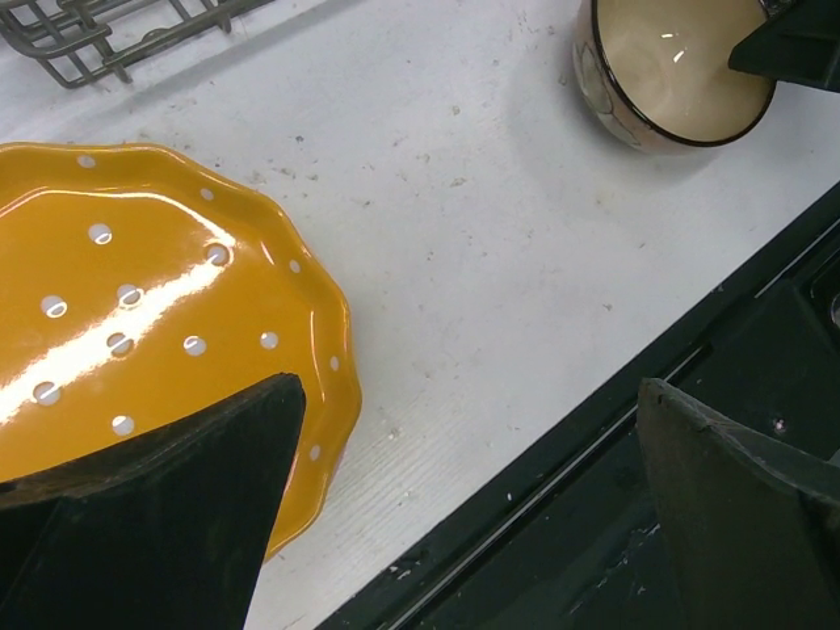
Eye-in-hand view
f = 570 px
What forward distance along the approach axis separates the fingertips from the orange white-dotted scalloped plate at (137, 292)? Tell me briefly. About 78 mm along the axis.
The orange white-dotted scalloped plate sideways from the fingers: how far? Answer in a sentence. It comes to 144 mm left.
